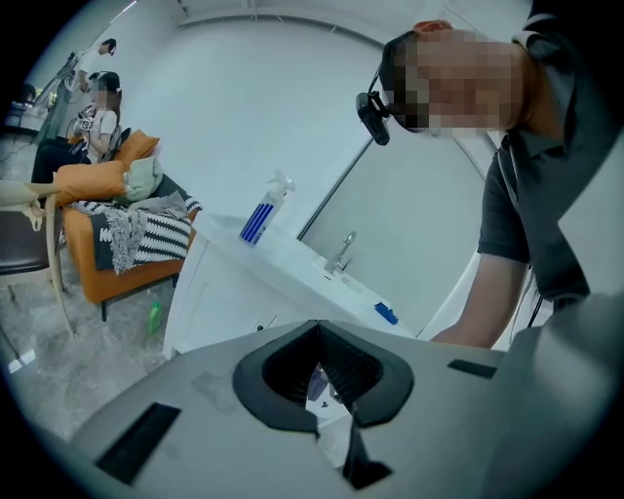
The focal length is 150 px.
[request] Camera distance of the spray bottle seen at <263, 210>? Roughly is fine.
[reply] Roughly 40 centimetres.
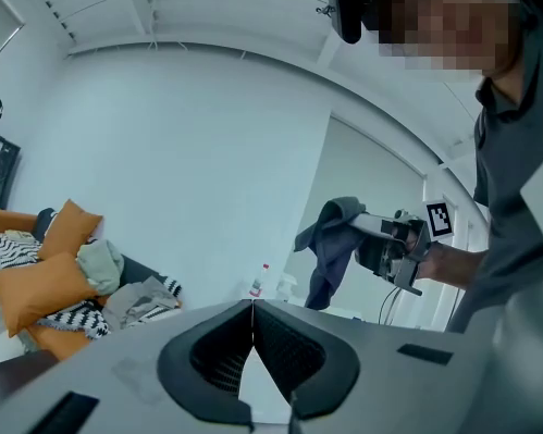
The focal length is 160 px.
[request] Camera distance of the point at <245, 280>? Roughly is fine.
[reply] Roughly 104 centimetres.
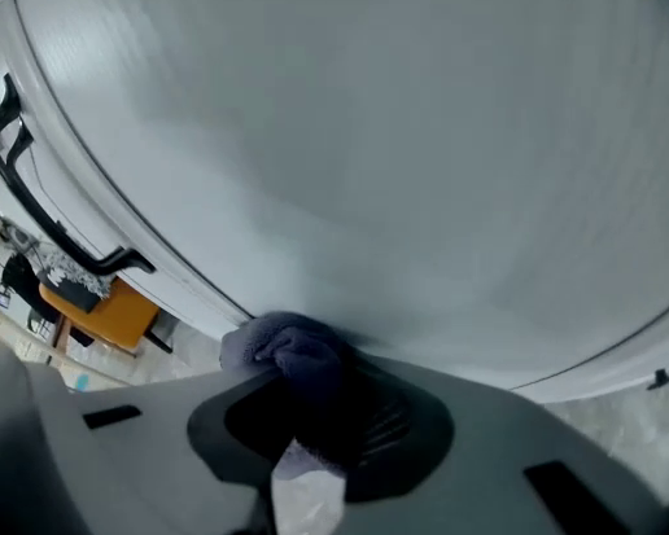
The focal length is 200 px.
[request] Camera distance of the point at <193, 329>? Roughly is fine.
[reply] Roughly 66 centimetres.
